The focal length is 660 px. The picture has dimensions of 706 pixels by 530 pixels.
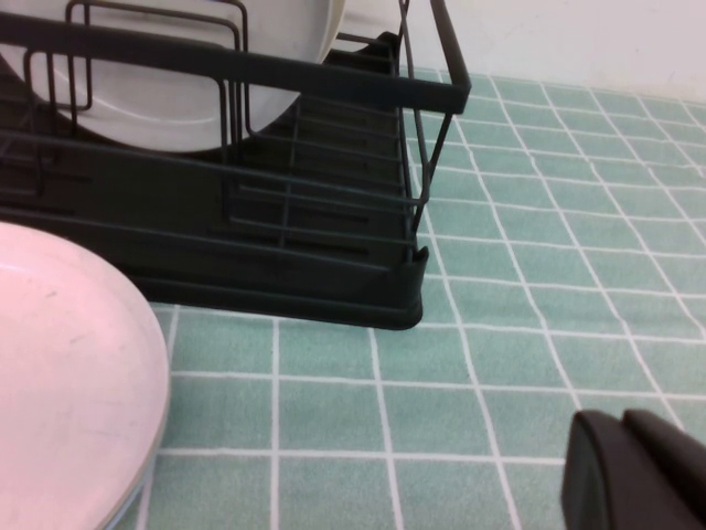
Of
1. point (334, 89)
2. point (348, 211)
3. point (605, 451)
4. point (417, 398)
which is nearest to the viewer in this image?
point (605, 451)

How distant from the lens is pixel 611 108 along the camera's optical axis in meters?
0.626

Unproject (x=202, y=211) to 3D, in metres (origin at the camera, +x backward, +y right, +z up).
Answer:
(-0.366, -0.078, 0.034)

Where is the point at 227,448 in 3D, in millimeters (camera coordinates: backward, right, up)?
(-282, -49, -74)

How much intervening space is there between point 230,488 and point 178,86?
228mm

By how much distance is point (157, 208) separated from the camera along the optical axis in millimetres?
361

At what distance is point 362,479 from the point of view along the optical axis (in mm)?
284

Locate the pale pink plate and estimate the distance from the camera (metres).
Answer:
(66, 366), 0.291 metres

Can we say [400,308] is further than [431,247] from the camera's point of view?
No

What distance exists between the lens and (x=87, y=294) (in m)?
0.308

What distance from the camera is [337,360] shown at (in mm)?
331

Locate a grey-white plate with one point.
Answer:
(189, 77)

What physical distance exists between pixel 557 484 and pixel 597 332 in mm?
115

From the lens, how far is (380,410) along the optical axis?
31.3cm

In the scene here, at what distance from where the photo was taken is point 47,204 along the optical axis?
349 mm

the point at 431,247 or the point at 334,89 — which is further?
the point at 431,247

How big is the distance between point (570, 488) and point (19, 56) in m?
0.370

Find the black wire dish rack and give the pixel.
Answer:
(277, 221)

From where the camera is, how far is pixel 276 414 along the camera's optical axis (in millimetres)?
300

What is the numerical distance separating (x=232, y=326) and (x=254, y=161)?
12.7 centimetres
